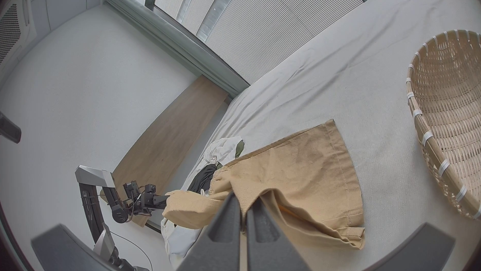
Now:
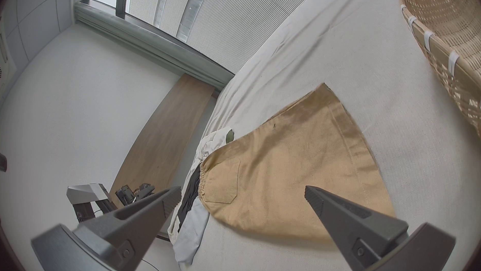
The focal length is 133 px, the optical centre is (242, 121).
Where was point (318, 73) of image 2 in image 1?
[329, 109]
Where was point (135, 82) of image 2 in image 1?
[153, 75]
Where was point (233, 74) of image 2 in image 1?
[248, 84]
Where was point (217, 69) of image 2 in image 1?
[233, 75]
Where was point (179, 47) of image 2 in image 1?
[201, 49]
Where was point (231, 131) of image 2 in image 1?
[242, 141]
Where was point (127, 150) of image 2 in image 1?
[135, 138]
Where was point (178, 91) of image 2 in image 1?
[194, 90]
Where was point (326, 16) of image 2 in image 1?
[346, 54]
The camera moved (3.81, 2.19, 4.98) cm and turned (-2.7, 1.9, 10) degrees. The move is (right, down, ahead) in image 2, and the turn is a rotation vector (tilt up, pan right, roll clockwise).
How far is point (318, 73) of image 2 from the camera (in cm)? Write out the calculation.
In image 1: (329, 109)
Lens distortion: too large to triangulate
Depth ≈ 26.1 cm
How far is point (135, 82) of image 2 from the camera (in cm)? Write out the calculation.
In image 1: (153, 75)
Lens distortion: too large to triangulate
Depth ≈ 107.1 cm
